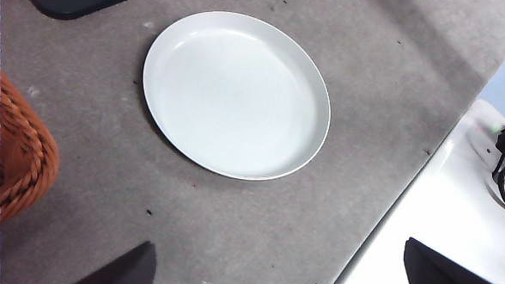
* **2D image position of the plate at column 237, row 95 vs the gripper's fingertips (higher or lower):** higher
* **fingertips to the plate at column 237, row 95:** 287 millimeters
